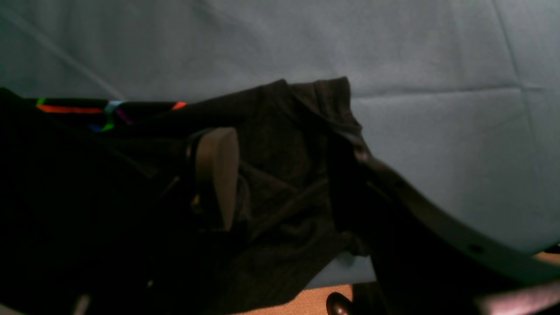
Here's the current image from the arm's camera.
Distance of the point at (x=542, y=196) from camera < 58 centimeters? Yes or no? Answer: yes
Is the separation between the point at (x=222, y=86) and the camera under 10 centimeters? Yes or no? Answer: no
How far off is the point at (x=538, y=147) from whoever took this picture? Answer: 26.9 centimeters
